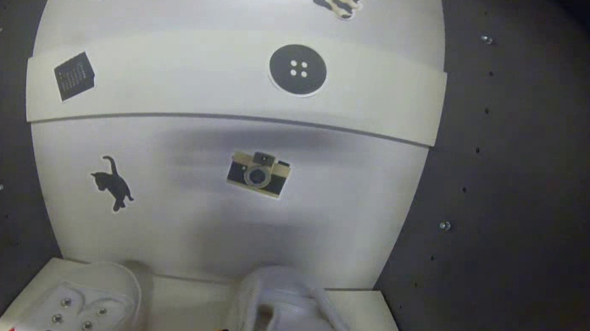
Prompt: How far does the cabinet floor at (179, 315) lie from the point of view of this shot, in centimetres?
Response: Looks like 17.1 centimetres.

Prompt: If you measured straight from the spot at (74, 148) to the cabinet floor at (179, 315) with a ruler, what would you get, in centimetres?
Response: Roughly 18.2 centimetres.

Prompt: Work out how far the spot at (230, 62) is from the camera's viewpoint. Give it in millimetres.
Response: It's roughly 180 millimetres from the lens.

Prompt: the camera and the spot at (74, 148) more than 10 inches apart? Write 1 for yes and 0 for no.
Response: 0

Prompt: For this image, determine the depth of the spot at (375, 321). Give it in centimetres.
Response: It's roughly 19.4 centimetres from the lens.

